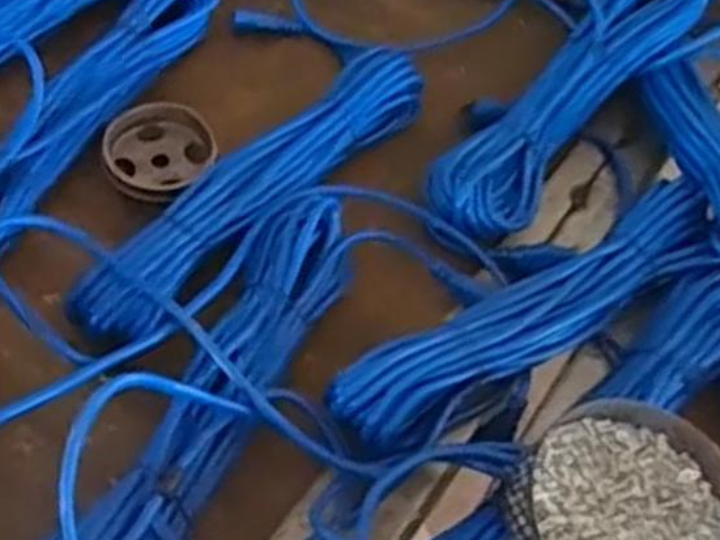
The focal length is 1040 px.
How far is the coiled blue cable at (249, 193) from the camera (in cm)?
77.6
